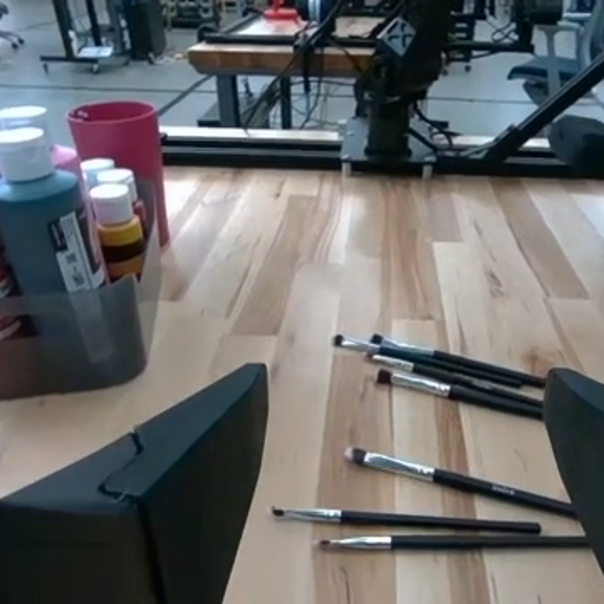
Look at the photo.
move needed by the fingertips to reach the dark handle at x=473, y=485, gripper frame
Report lengths in millimeters. No need to be exact. Use signs: + is right and down and forward.

54, 144, 158

Would you need to slide right to line up with the red cup? Write 1 for yes and 0 for no.

0

Relative to my fingertips, how far to the side is the translucent grey rectangular plastic bin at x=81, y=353 in millimeters? No need to be exact. Count right as positive.

-191

Tell me whether the jaws would still fall short of the translucent grey rectangular plastic bin once pushed 100 millimeters along their axis. Write 1 for yes and 0 for no.

1

